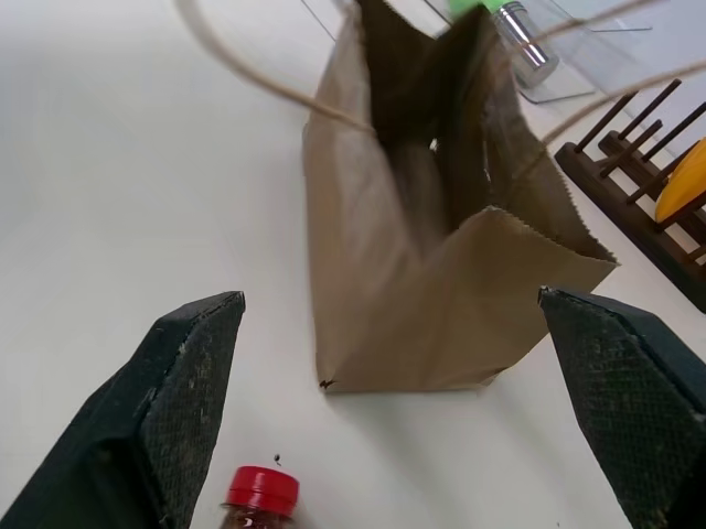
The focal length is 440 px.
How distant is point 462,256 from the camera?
136 millimetres

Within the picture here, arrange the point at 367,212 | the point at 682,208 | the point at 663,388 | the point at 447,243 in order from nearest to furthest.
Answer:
1. the point at 663,388
2. the point at 447,243
3. the point at 367,212
4. the point at 682,208

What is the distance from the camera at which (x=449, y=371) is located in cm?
21.6

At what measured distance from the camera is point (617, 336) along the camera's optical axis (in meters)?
0.074

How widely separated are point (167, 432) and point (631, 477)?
0.075 m

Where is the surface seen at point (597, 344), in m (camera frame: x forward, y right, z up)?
(0.080, 0.046, -0.015)

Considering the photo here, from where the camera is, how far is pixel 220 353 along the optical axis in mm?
88

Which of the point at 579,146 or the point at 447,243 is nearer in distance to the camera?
the point at 447,243

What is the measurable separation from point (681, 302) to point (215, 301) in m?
0.452

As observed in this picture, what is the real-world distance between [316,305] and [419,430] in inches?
3.50

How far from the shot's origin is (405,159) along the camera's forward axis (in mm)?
329

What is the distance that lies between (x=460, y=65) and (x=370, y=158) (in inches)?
4.57

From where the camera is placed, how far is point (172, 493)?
6.5 centimetres

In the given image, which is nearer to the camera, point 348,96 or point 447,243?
point 447,243

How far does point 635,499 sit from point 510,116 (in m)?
0.193

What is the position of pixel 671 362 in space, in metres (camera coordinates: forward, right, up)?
(0.065, 0.049, -0.015)

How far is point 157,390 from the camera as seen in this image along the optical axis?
6.2 cm

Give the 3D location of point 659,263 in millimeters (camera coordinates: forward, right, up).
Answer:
(409, 297, 0)

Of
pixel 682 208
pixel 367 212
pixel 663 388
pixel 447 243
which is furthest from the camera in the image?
pixel 682 208

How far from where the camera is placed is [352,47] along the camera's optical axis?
0.218 meters

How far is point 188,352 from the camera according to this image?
7.1cm

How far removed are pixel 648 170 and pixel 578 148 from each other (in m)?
0.097

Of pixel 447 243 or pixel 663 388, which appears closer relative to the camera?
pixel 663 388
